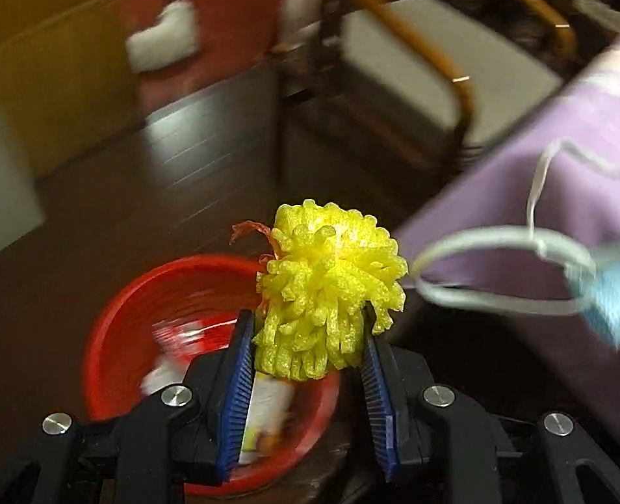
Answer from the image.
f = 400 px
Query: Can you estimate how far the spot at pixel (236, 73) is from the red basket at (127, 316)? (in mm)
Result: 1576 mm
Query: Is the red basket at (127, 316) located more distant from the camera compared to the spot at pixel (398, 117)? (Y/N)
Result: N
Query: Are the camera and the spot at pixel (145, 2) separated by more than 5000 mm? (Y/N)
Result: N
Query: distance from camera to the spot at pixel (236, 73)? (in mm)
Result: 1649 mm
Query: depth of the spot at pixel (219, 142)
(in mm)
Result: 1280 mm
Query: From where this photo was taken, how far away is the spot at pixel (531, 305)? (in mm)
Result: 206 mm
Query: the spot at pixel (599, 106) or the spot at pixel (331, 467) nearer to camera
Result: The spot at pixel (599, 106)
